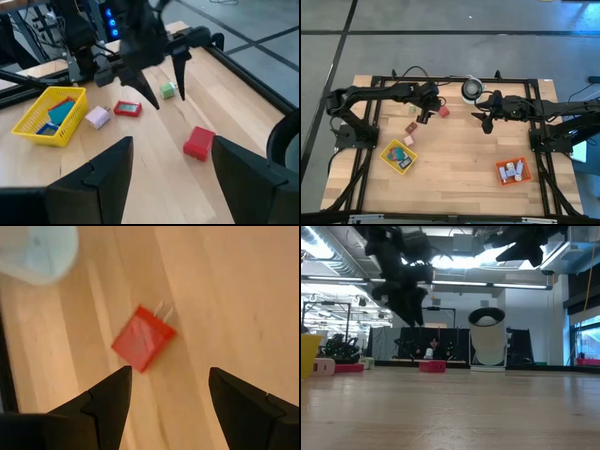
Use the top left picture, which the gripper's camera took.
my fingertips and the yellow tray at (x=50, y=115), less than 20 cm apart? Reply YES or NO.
NO
